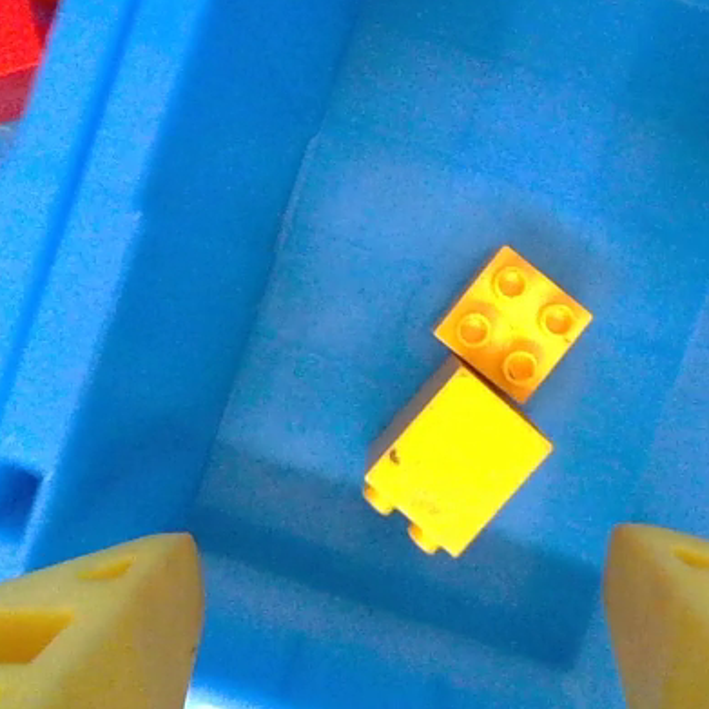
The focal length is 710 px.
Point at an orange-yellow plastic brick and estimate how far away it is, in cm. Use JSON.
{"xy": [512, 323], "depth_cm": 19.2}
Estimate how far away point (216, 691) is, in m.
0.161
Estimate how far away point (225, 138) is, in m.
0.132
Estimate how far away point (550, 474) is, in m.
0.214
